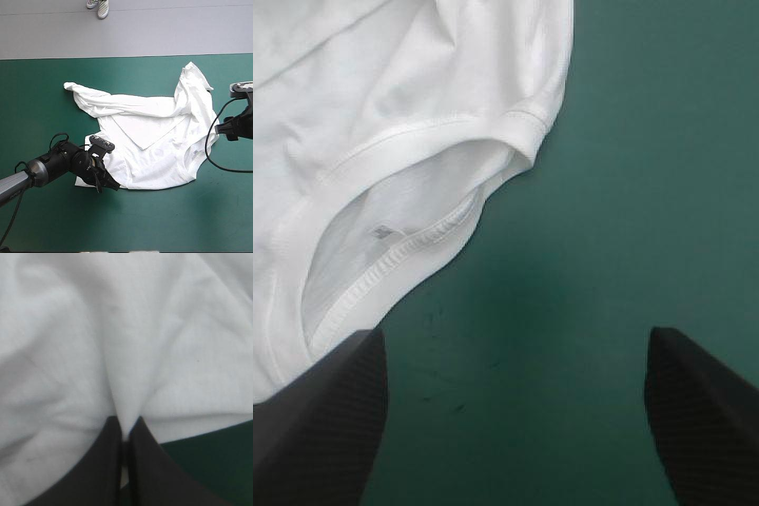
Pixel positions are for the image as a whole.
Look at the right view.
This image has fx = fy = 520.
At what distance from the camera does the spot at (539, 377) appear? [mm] The spot at (539, 377) is at a depth of 310 millimetres.
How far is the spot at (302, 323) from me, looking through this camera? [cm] In this image, the depth of the spot at (302, 323) is roughly 29.0 centimetres.
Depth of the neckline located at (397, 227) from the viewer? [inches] The estimated depth of the neckline located at (397, 227) from the camera is 11.8 inches.
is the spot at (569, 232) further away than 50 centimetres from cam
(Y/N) N
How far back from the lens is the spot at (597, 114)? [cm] Relative to the camera, the spot at (597, 114) sits at a depth of 31.2 centimetres.
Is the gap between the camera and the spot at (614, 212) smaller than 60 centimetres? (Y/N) Y
